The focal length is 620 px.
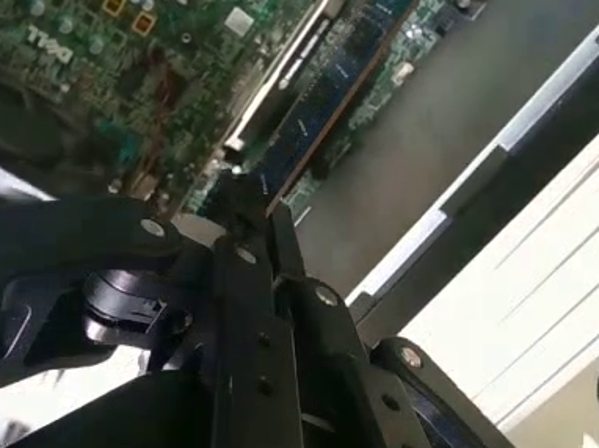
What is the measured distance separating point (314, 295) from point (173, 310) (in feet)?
0.09

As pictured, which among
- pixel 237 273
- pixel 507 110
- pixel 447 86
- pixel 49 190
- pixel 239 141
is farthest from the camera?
pixel 447 86

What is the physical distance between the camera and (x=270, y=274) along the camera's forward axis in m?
0.12

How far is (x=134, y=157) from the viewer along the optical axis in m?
0.36

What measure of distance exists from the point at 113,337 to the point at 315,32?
0.22 m

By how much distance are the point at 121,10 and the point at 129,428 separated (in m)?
0.31

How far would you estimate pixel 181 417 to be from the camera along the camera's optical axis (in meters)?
0.08

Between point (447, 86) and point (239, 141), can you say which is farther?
point (447, 86)

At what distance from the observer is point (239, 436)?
7.0cm

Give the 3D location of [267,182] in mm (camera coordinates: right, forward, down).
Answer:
(-8, 157, -10)

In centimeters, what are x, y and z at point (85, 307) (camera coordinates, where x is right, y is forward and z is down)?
(-3.6, 10.1, 1.4)

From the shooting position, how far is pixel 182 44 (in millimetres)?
350

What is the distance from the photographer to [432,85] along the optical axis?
13.85 inches

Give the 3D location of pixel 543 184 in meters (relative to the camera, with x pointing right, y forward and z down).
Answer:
(0.089, 0.241, -0.015)

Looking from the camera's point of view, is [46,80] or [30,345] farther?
[46,80]

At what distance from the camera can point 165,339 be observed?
109mm

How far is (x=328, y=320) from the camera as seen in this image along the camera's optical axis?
0.376 ft

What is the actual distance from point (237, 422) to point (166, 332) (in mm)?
42

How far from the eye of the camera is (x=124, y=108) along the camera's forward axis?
1.186 feet

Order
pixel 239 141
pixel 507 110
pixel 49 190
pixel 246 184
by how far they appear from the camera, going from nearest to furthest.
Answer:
pixel 246 184 → pixel 49 190 → pixel 507 110 → pixel 239 141

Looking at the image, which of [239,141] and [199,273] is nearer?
[199,273]

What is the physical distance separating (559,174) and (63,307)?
0.20m
